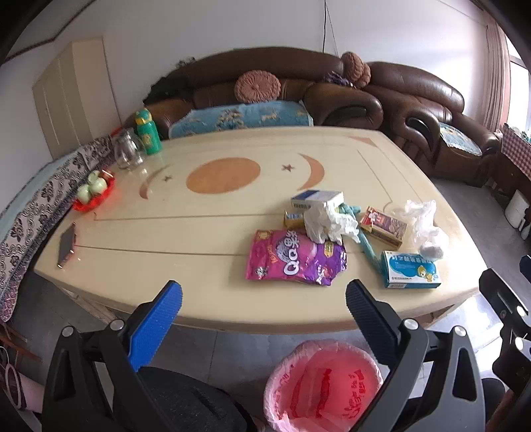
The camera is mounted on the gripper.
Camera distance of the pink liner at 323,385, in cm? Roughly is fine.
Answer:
Its depth is about 47 cm.
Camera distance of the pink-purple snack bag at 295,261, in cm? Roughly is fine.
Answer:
Its depth is about 30 cm.
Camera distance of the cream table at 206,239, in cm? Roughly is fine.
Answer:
Its depth is about 37 cm.
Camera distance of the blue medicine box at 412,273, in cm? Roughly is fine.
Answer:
Its depth is about 25 cm.
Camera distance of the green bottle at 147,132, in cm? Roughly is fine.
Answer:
Its depth is about 68 cm.
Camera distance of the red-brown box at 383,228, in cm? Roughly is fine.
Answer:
Its depth is about 33 cm.
